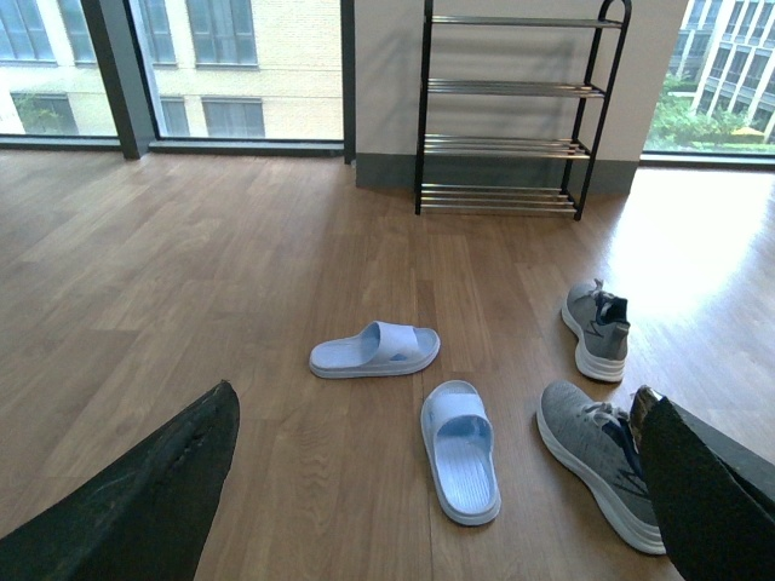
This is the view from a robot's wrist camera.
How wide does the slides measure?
To fit around the slides, the fingers should spread 9.0 cm.

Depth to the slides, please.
The z-distance from the camera to the slides is 66.9 cm.

